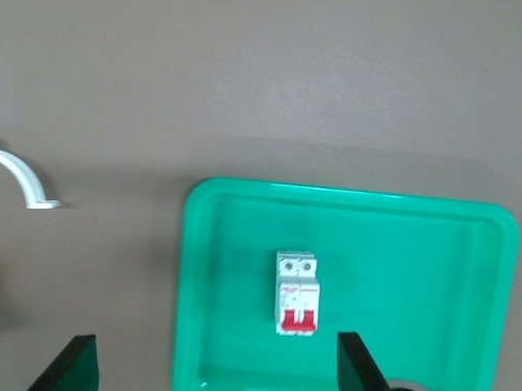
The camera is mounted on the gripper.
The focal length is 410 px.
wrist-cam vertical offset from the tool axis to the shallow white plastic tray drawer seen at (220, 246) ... can't see any shallow white plastic tray drawer
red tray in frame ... N
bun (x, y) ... bun not visible
